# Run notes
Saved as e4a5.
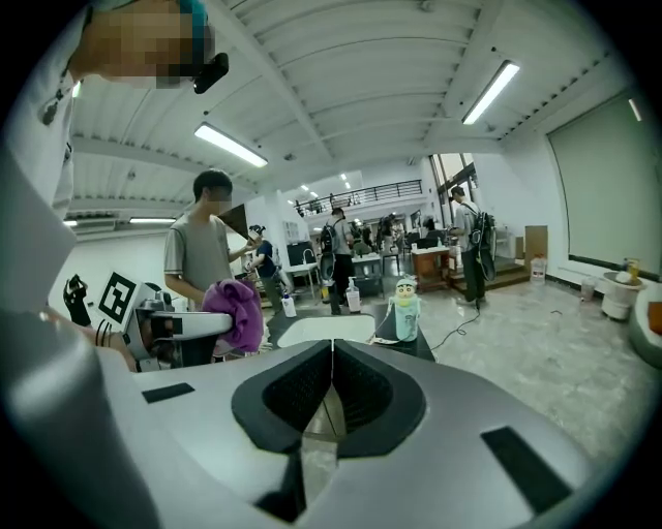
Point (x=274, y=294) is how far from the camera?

I'd estimate 259 centimeters.

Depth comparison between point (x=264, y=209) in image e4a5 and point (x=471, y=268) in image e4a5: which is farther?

point (x=264, y=209) in image e4a5

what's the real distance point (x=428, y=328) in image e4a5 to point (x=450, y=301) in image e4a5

Estimated: 82 centimeters.

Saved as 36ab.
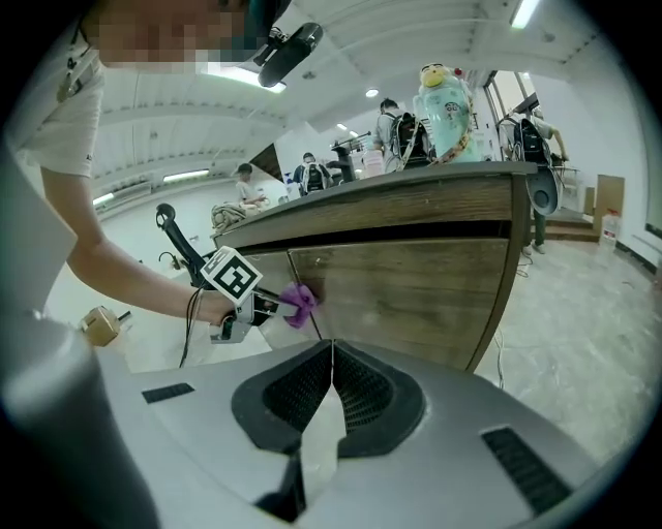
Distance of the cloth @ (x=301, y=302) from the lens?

Roughly 32 centimeters from the viewpoint.

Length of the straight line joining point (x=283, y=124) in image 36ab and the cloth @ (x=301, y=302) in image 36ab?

approx 401 centimeters

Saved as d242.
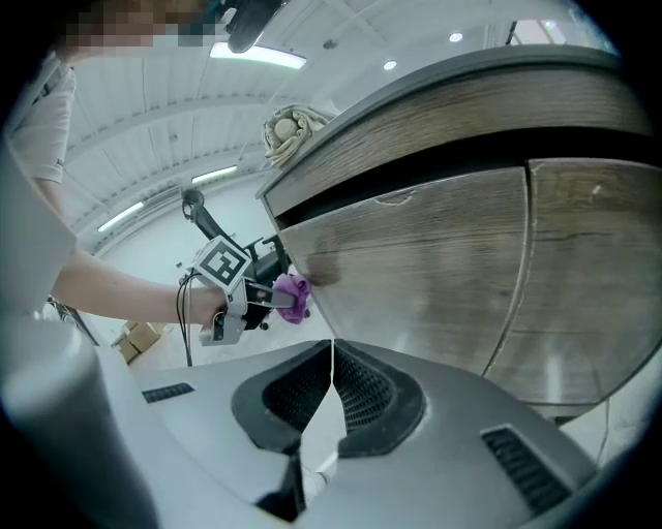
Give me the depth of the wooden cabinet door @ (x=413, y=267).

Somewhere near 18 centimeters.

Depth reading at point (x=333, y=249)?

Point (x=333, y=249) sits about 25 centimeters away.

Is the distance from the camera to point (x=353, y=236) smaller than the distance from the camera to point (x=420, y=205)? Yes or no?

No.

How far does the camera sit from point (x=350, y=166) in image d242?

I'd say 16 centimeters.

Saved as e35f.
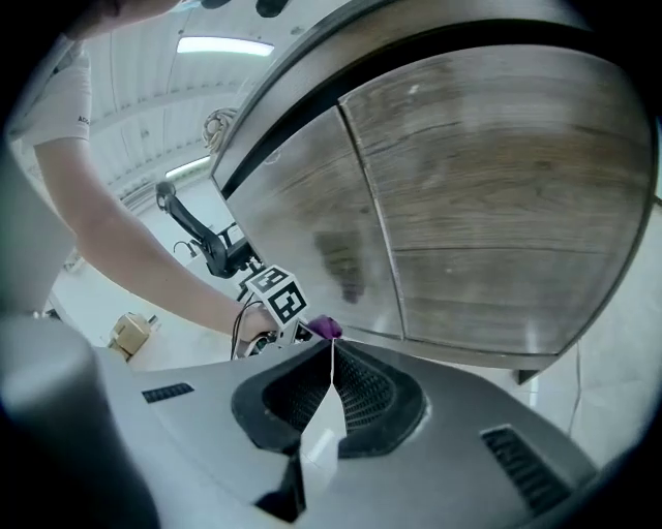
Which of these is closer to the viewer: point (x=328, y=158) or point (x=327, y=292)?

I'd say point (x=328, y=158).

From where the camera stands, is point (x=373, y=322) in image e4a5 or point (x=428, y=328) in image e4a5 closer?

Going with point (x=373, y=322) in image e4a5.

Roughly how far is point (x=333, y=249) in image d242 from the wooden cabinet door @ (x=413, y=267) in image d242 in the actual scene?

Best guess: 13 centimeters.

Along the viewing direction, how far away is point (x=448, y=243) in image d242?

That's 14 centimeters.

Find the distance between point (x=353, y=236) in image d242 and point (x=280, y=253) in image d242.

It's about 92 centimeters.

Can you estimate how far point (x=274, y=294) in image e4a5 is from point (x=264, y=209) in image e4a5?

Straight line: 216 centimeters.

